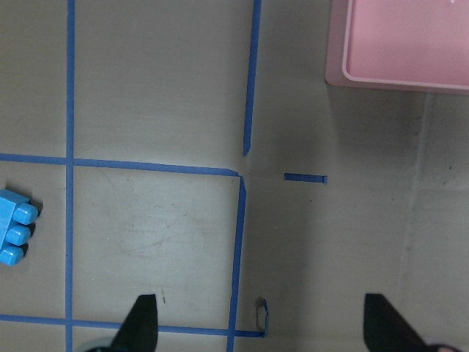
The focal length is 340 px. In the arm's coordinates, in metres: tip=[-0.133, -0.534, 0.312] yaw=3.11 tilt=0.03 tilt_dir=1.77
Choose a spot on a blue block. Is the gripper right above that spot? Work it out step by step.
Blue block: pixel (14, 226)
Spot straight below the gripper: (243, 187)
Offset right in the image ≈ -0.309 m
Offset up in the image ≈ -0.045 m
Image right, in the arm's axes = (cos(yaw), sin(yaw)) = (cos(3.11), sin(3.11)) = (-1.000, 0.032)
Image up, in the arm's axes = (-sin(yaw), cos(yaw)) = (-0.032, -1.000)
Move = offset right * image right + offset up * image up = -0.309 * (-1.000, 0.032) + (-0.045) * (-0.032, -1.000) = (0.310, 0.035) m
New position = tip + move = (-0.133, -0.534) + (0.310, 0.035) = (0.177, -0.499) m
Length of the move = sqrt(0.310^2 + 0.035^2) = 0.312 m
Lined up (within 0.02 m)? 0.312 >= 0.02, so no
